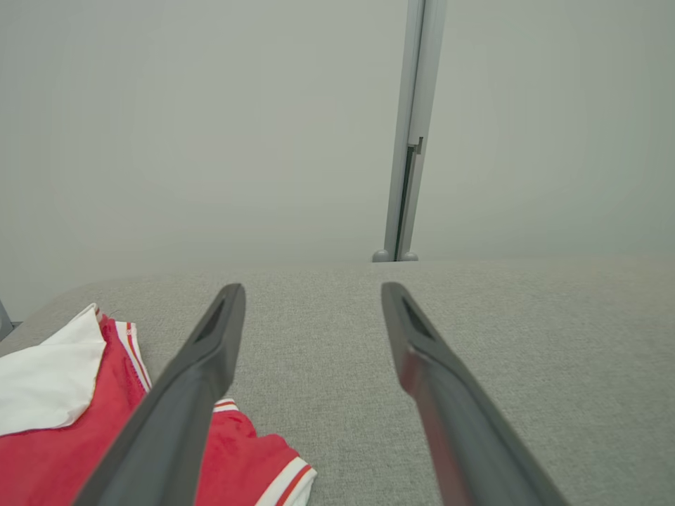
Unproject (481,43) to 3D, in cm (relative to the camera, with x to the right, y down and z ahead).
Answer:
(27.2, -39.5, 66.9)

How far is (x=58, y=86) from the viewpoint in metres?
0.616

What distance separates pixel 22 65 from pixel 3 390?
2.259 feet

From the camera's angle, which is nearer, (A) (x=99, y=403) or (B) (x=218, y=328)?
(B) (x=218, y=328)

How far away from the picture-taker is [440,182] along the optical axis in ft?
2.561

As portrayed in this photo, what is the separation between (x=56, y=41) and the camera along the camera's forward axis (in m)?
0.586

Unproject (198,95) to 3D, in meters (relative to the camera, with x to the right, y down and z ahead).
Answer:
(-0.268, -0.303, 0.659)

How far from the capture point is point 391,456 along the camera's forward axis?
22.8 cm

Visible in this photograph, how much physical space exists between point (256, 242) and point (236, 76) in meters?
0.343

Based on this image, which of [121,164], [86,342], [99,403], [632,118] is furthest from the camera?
[632,118]

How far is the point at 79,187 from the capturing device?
69.7 centimetres

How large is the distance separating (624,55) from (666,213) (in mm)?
422

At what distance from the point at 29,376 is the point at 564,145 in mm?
951

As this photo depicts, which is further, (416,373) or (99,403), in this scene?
(99,403)

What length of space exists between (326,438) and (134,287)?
347mm

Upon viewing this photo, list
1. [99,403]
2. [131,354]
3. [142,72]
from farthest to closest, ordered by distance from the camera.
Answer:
[142,72] → [131,354] → [99,403]

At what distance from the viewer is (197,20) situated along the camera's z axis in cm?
60.9

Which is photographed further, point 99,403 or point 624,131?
point 624,131

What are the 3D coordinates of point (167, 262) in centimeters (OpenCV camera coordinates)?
(-40.3, 2.3, 79.5)

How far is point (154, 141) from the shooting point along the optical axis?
2.235 feet

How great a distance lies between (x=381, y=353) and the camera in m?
0.316

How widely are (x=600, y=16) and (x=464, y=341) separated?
73.4 cm

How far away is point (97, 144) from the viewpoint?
0.669 metres
